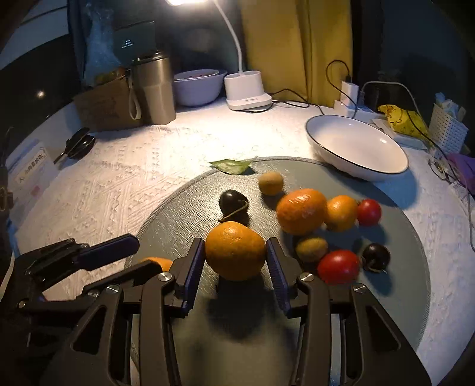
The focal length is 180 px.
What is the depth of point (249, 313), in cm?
11.5
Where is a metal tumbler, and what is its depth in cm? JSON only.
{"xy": [154, 89], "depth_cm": 29.3}
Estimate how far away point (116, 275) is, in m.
0.08
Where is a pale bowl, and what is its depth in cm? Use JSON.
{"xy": [197, 86], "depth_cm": 35.4}
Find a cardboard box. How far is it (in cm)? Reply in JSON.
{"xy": [101, 107], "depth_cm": 32.4}
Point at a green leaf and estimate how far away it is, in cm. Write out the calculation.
Position in the image: (232, 166)
Edges: (211, 165), (249, 168)
Apparent size = sqrt((249 - 211)**2 + (168 - 165)**2) = 38 px
Actual size ~ 5.0 cm
Distance = focal length * actual size / apparent size = 180 * 5.0 / 38 = 23.7 cm
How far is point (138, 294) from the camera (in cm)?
6.7
